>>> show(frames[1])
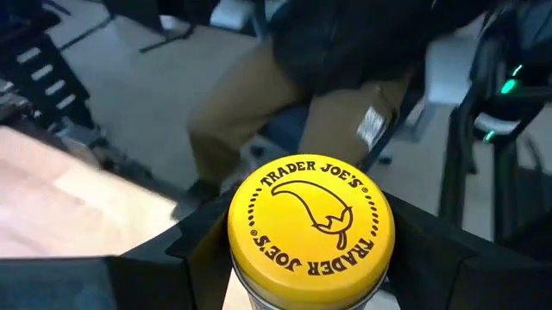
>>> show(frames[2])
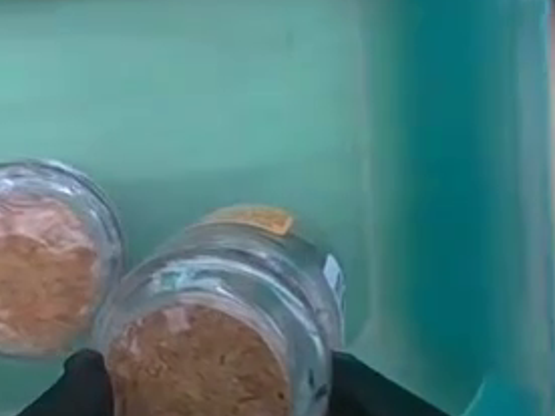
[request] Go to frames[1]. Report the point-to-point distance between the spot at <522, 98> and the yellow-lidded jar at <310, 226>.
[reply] 35.2 centimeters
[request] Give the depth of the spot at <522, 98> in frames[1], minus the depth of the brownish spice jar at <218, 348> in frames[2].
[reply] 21.0 centimeters
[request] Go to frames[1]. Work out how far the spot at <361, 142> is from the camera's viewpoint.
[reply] 73.0 centimeters
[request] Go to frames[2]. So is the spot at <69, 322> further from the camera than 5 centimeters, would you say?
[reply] yes
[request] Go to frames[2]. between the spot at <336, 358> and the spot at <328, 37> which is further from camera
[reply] the spot at <328, 37>
